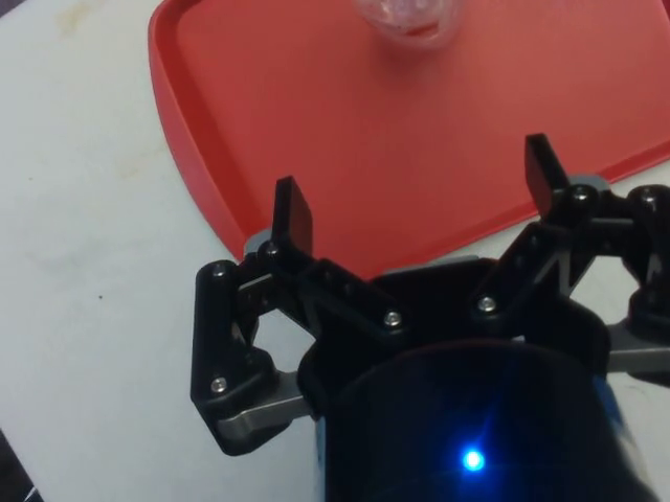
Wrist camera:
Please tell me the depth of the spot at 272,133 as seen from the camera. roughly 0.497 metres
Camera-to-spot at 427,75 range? roughly 0.467 metres
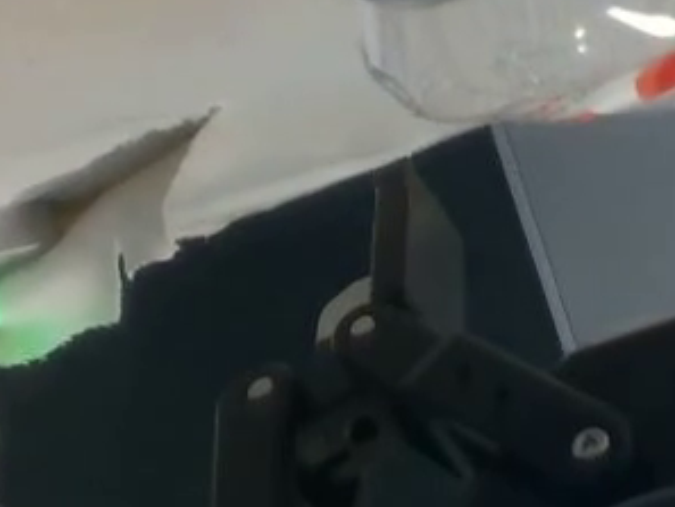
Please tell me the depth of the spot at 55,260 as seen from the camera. roughly 0.646 metres
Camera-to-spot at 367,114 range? roughly 0.679 metres
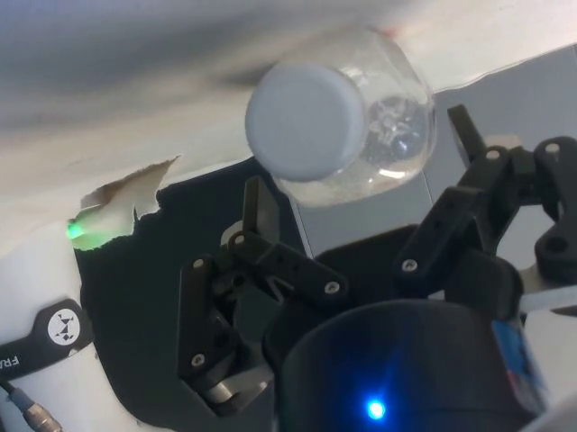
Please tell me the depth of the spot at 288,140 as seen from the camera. roughly 0.147 metres
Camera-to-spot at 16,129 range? roughly 0.191 metres
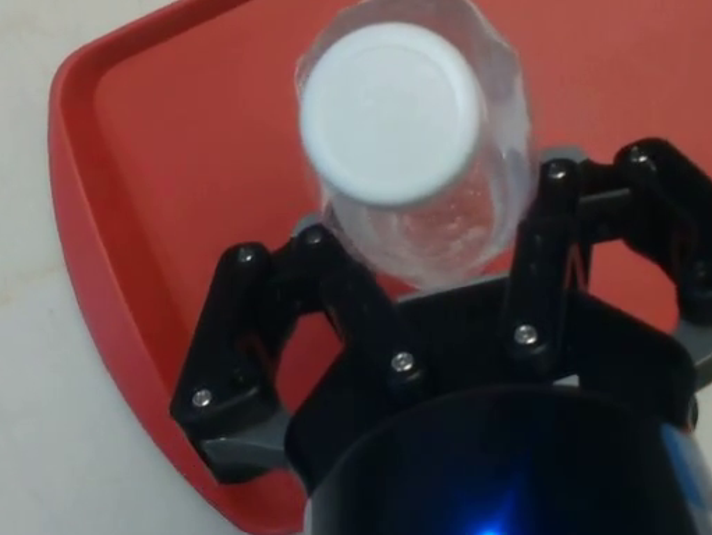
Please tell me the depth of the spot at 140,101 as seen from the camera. roughly 0.424 metres
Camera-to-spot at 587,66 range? roughly 0.409 metres
